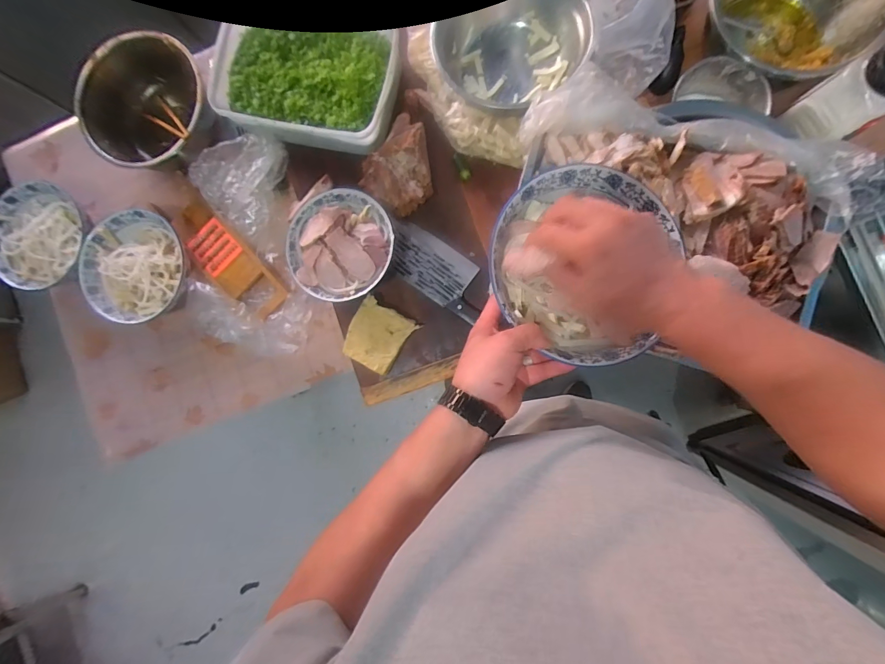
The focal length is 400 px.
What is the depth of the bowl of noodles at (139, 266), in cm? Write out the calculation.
Edge pixels: (132, 208), (132, 324)
Actual size: about 22.7 cm
Size in pixels = 324 - 208 = 116 px
Distance = focal length * actual size / size in pixels = 400 * 22.7 / 116 = 78.3 cm
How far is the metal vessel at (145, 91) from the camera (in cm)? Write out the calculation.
Edge pixels: (74, 113), (215, 113)
Actual size: about 27.5 cm
Size in pixels = 215 - 74 = 141 px
Distance = focal length * actual size / size in pixels = 400 * 27.5 / 141 = 78.0 cm
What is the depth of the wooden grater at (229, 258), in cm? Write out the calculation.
Edge pixels: (182, 212), (275, 312)
Actual size: about 26.8 cm
Size in pixels = sqrt((275 - 182)^2 + (312 - 212)^2) = 137 px
Distance = focal length * actual size / size in pixels = 400 * 26.8 / 137 = 78.2 cm
